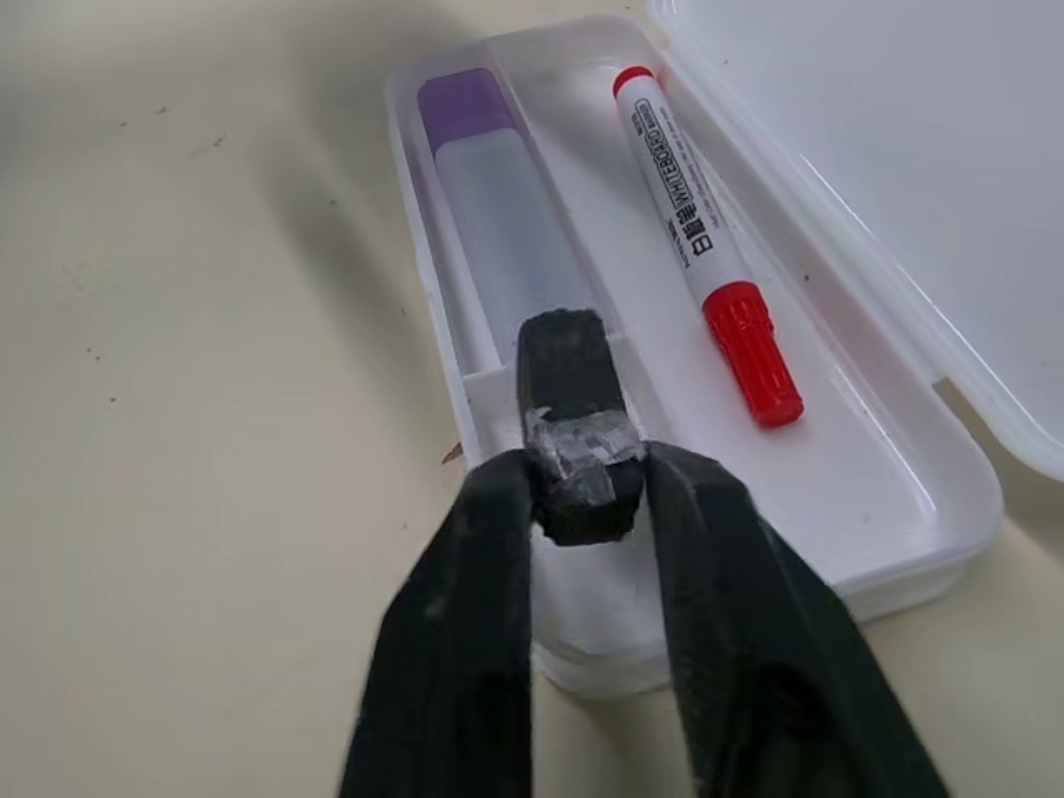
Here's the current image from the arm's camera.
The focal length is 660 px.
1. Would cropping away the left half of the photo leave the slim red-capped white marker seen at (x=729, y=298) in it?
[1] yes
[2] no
1
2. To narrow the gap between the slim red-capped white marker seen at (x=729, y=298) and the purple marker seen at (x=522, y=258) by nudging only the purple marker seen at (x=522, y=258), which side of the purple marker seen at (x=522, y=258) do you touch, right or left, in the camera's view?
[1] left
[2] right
1
